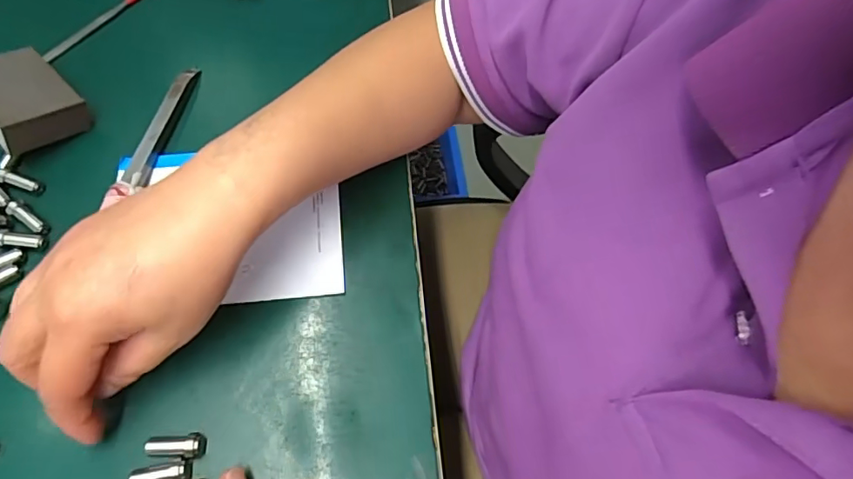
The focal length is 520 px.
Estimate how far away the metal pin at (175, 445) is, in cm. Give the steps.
Opposite edges: (144, 449), (206, 445)
Real size ≈ 3.1 cm
Size in pixels = √((206 - 144)² + (449 - 445)²) = 62 px
Depth = focal length · real size / size in pixels = 520 · 3.1 / 62 = 26.0 cm
